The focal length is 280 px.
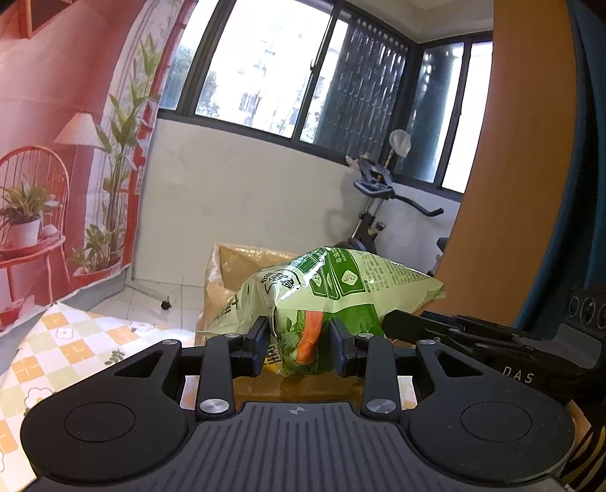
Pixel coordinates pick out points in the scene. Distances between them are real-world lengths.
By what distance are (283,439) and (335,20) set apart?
2333 mm

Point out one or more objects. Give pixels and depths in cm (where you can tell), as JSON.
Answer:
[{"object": "green snack bag", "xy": [330, 299], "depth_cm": 13.9}, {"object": "checkered tabletop", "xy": [72, 352], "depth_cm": 34.2}, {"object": "cardboard box", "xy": [242, 273]}]

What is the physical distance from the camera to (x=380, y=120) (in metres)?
1.949

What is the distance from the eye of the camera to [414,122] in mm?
1847

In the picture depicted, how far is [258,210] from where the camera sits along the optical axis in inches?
67.33

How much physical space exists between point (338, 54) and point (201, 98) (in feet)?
3.359

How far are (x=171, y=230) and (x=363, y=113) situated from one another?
1564 mm

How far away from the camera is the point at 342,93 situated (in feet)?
5.855

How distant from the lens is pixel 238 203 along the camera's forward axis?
65.09 inches

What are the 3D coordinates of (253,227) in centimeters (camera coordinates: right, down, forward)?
(-30.3, -17.8, 173.3)

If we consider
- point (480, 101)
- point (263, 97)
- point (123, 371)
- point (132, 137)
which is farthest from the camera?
point (263, 97)

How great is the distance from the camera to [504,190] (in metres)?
0.568

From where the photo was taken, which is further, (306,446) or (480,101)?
(480,101)

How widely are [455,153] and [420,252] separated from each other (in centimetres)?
67.1

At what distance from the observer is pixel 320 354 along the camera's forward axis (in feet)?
0.419

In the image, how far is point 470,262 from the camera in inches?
25.58

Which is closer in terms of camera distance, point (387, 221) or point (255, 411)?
point (255, 411)

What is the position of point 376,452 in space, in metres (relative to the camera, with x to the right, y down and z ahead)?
(0.014, 0.038, 0.044)
